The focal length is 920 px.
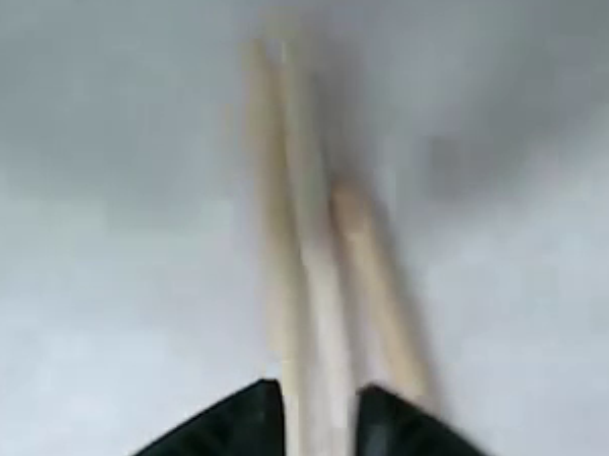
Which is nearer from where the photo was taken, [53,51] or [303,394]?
[53,51]

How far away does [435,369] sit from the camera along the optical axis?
160 mm

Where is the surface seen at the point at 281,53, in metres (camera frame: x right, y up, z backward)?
(-0.003, 0.026, -0.139)

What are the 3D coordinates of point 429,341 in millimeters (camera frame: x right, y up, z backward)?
(22, -20, -158)

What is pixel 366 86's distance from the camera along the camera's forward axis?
0.461 feet

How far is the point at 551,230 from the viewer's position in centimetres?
15.0

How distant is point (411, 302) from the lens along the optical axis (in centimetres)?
15.5

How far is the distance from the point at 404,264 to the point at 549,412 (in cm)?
4.0

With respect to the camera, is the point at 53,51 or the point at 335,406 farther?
the point at 335,406

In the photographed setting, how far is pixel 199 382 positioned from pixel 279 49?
0.060 metres

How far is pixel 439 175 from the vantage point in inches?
5.76

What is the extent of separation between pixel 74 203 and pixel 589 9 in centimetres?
8.4

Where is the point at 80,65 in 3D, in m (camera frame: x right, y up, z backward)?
(-0.033, 0.024, -0.139)

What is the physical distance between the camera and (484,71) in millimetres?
140

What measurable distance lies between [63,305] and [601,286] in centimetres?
9.0

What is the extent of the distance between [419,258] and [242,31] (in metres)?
0.046

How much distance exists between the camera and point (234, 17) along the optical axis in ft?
0.448

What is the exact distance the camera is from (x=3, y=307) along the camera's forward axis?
0.509ft

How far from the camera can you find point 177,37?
0.452 feet

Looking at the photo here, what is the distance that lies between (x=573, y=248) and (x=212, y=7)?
0.069 metres

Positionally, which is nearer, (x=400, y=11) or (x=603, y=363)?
(x=400, y=11)
